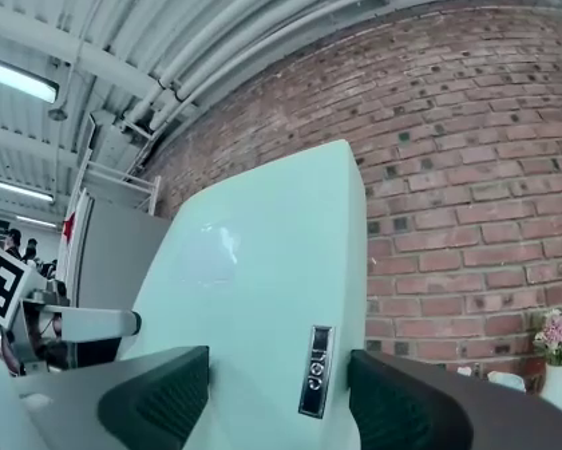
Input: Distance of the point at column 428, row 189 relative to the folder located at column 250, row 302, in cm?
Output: 61.6 centimeters
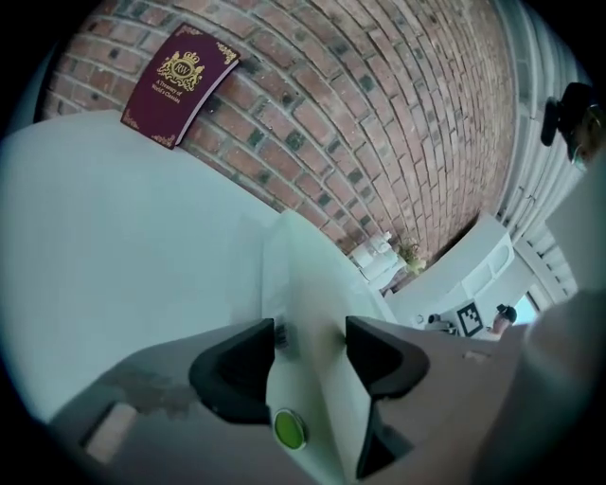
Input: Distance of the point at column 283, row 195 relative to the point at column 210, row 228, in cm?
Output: 23.2 centimeters
